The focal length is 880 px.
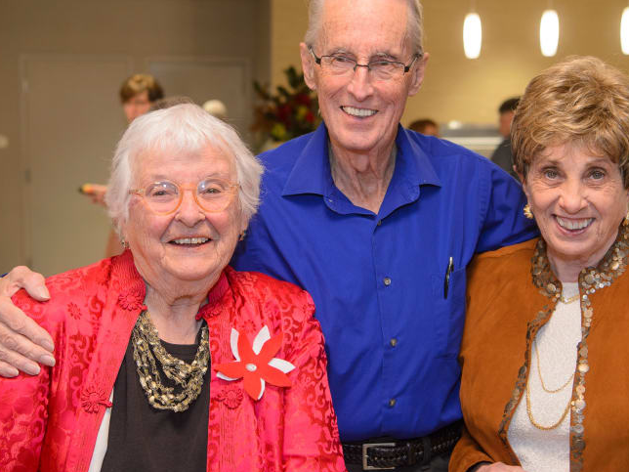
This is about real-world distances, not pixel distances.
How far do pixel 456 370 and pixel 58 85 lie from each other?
969 centimetres

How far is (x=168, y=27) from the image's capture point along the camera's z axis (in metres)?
10.8

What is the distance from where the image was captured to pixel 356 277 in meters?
1.88

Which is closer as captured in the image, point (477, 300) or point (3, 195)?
point (477, 300)

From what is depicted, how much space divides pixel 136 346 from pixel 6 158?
9709 millimetres

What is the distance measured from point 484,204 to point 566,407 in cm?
55

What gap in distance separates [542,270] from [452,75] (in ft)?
26.9

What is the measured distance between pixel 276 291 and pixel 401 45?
1.99 feet

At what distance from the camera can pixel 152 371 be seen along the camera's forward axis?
1.57 m

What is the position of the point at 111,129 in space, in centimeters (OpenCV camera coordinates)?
(-250, -131, 1109)

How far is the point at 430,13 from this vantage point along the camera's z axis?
9616 mm

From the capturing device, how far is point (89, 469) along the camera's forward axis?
1.52 m

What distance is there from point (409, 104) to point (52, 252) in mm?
4692

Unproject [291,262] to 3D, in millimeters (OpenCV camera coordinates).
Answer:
(-49, 57, 1885)

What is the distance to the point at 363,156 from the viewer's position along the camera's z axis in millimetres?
1955

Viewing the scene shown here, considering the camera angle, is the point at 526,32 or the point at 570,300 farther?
the point at 526,32

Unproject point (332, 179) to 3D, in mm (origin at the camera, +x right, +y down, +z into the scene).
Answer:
(41, -127, 1982)

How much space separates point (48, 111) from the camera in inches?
426

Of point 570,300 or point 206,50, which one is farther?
point 206,50

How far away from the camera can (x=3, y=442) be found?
1480mm

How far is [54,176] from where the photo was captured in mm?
10822
